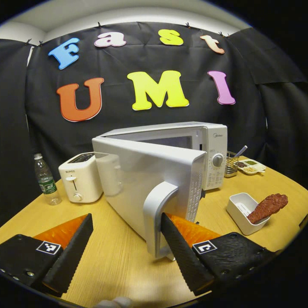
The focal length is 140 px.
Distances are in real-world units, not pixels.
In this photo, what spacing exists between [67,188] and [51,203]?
0.348ft

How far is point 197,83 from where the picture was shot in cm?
73.9

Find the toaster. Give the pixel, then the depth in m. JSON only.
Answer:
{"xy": [80, 177], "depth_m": 0.361}

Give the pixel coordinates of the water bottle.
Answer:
(46, 179)

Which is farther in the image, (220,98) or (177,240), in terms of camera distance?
(220,98)

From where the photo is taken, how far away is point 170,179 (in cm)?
14.1

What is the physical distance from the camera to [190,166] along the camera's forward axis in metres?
0.121

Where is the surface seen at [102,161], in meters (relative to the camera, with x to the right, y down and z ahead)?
(-0.121, 0.020, 0.304)

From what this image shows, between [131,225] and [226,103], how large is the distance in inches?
36.24

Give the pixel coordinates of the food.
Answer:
[267, 206]

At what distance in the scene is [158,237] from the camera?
13.2cm

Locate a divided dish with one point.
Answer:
[251,166]

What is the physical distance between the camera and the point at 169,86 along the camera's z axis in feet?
2.379

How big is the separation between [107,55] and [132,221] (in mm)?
972

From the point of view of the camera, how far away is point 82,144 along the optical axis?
27.12 inches

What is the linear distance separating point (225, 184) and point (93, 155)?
520 millimetres

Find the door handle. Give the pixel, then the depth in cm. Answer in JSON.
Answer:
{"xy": [157, 214], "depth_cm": 12.3}

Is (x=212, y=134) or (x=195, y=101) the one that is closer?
(x=212, y=134)

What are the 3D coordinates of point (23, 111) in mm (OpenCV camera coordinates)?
(-764, -306, 503)

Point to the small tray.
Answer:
(244,207)

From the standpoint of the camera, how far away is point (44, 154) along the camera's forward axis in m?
0.648

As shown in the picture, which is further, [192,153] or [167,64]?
[167,64]

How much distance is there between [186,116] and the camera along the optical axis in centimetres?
76.8
